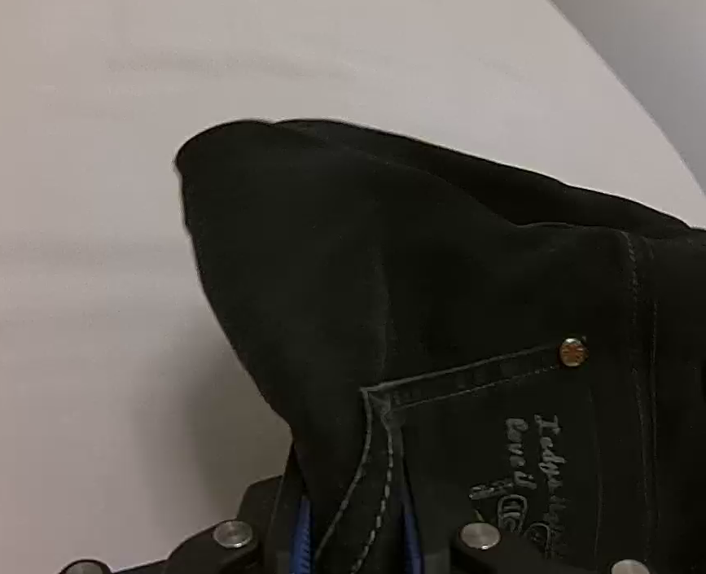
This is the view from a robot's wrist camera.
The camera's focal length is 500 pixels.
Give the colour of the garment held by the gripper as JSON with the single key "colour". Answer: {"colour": "black"}
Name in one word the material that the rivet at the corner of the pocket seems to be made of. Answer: Metal
At what distance from the camera does the spot at pixel 59,39 appear? Use cm. Answer in a sentence. Answer: That's 30.7 centimetres.
How far is the spot at pixel 155,516 from me, looking through this camera? Use cm. Tell me briefly. Answer: 17.0 centimetres or so.
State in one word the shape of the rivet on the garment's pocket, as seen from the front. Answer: Round
Need to know the nearer one: the spot at pixel 581,153 or the spot at pixel 82,523. Tell me briefly. Answer: The spot at pixel 82,523, I think.
Let me know the depth of the black pants at 436,300. Use cm. Tell me briefly. Answer: 14.3 centimetres from the camera.
